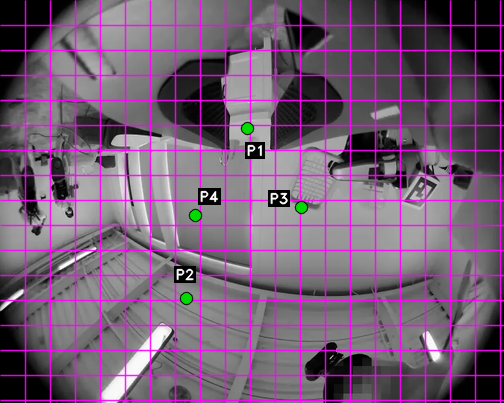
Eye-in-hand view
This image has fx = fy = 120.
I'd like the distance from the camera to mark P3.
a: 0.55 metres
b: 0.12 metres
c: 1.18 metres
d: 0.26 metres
c: 1.18 metres

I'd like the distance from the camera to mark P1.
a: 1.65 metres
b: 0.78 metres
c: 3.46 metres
b: 0.78 metres

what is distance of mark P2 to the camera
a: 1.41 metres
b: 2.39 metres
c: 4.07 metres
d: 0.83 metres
a: 1.41 metres

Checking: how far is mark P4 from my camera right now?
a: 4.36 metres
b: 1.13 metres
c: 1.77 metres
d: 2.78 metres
c: 1.77 metres

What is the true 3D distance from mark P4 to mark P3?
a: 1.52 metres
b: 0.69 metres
a: 1.52 metres

